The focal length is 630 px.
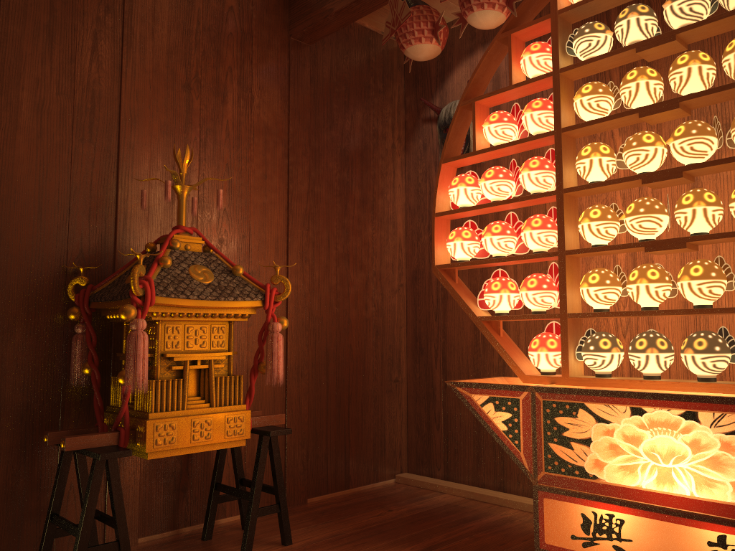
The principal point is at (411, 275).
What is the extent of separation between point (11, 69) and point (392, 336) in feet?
6.98

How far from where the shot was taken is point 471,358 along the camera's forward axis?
3280mm

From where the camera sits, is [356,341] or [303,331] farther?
[356,341]

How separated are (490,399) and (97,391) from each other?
1379 mm

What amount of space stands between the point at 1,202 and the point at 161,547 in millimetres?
1389

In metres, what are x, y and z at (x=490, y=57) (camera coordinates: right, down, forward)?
(0.32, -0.88, 2.55)

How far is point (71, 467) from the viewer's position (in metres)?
2.32

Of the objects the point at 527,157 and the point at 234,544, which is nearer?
the point at 234,544

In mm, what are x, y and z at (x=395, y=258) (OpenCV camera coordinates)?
(-91, -96, 3600)

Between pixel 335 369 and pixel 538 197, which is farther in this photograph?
pixel 335 369

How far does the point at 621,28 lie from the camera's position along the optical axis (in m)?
2.12

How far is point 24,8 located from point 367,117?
1682 millimetres

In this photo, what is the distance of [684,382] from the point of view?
191cm

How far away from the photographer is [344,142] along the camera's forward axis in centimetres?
338

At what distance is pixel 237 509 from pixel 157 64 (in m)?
1.94

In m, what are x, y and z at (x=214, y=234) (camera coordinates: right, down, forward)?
(-0.87, -0.18, 2.80)

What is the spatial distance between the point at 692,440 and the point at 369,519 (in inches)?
59.2

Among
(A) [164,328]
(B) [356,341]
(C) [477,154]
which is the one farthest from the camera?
(B) [356,341]

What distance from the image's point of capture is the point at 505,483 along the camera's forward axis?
10.1ft

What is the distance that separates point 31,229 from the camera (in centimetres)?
228

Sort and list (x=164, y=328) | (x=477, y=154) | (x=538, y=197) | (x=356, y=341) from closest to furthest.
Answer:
(x=164, y=328)
(x=538, y=197)
(x=477, y=154)
(x=356, y=341)

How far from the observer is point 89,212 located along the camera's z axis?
7.97 ft

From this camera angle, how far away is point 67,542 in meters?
2.29
